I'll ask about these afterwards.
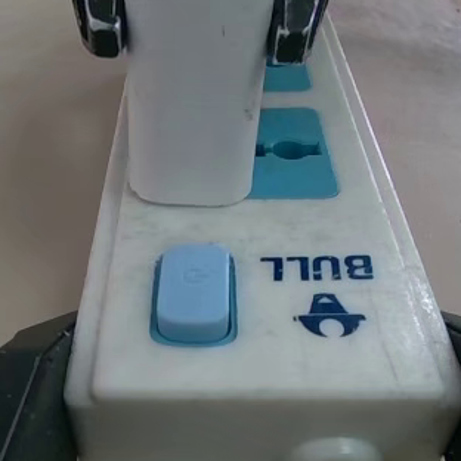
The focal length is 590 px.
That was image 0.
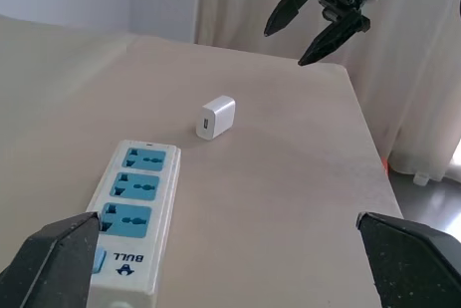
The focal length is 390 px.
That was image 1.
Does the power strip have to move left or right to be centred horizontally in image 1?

Right.

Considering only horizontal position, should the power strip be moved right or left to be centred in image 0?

Left.

